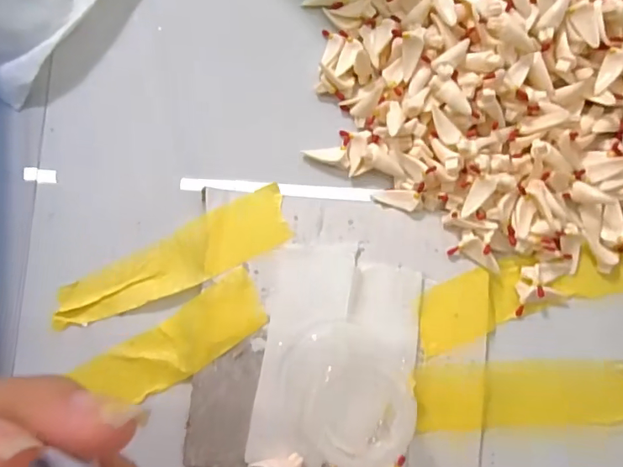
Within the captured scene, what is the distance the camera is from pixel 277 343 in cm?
15.2

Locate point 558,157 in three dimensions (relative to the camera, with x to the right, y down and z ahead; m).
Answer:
(0.079, -0.025, 0.164)

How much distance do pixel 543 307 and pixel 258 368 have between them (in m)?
0.095

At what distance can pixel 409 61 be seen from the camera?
6.23 inches

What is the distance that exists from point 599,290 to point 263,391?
115 millimetres

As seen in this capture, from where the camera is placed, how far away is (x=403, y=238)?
164mm

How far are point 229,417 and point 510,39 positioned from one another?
0.490 feet

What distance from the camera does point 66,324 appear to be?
0.152 meters

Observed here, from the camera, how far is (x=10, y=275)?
15.0cm

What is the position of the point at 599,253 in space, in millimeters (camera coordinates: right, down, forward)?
(92, 6, 167)

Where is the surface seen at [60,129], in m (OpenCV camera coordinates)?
(-0.089, -0.037, 0.160)

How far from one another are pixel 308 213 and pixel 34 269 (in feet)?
0.311

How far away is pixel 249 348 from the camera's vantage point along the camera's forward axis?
0.153 meters

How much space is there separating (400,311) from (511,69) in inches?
3.39

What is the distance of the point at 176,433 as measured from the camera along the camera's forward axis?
0.496 ft

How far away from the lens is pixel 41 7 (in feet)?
0.510

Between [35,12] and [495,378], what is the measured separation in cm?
19.6

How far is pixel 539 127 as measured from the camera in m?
0.165
